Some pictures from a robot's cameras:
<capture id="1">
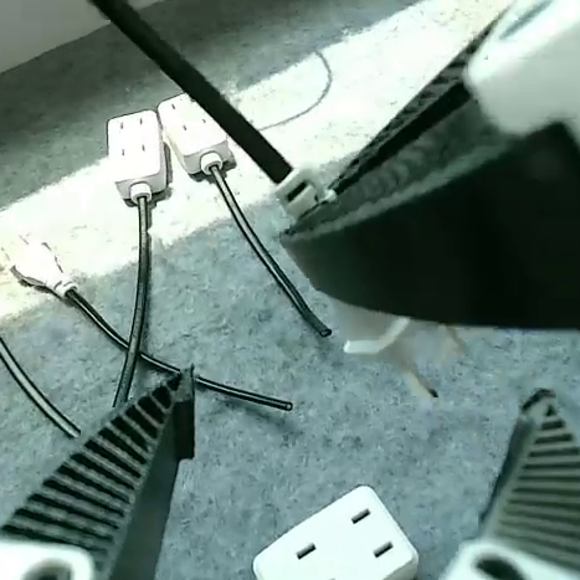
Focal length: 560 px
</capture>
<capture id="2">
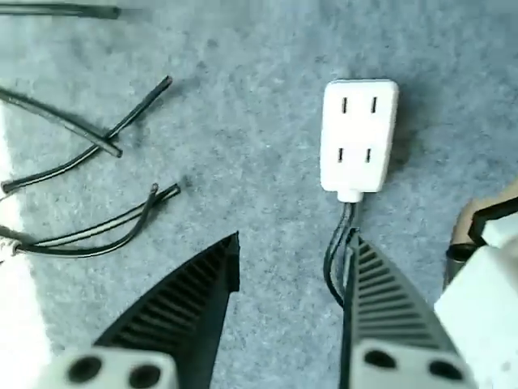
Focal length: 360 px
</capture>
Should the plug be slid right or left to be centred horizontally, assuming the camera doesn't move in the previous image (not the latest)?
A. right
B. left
A

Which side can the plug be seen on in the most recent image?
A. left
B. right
B

